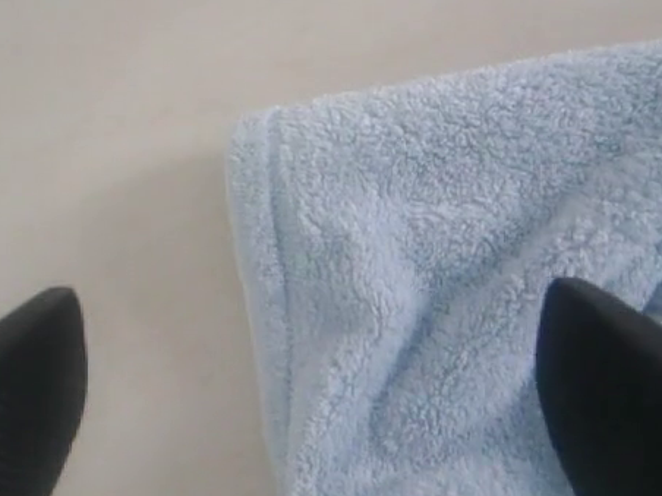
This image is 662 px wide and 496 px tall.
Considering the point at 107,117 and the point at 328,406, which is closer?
the point at 328,406

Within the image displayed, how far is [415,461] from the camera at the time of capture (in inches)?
9.03

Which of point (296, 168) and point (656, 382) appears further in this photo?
point (296, 168)

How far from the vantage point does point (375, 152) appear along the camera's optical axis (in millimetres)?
237

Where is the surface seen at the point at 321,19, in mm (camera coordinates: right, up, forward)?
(-3, 84, 258)

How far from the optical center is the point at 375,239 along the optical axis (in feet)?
0.76

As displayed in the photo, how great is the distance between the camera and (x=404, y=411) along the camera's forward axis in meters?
0.23

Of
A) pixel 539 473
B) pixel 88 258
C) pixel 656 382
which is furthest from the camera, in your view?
pixel 88 258

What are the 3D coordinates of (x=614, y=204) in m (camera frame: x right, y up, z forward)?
(0.085, 0.014, 0.220)

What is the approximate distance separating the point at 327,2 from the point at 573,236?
0.12 metres

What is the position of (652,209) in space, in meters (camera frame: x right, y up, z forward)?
(0.095, 0.012, 0.217)

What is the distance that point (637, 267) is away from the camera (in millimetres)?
219

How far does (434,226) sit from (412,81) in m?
0.05

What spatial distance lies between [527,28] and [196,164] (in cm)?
12.6

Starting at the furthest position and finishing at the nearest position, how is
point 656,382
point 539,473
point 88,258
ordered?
point 88,258
point 539,473
point 656,382

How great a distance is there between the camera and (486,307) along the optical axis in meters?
0.22

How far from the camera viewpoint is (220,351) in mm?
257

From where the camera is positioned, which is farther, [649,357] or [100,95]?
[100,95]

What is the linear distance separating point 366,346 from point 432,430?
0.03 meters

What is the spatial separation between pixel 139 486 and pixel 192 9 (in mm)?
178

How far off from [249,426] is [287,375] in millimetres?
26

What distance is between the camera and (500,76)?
0.760ft

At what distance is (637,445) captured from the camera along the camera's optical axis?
0.314ft
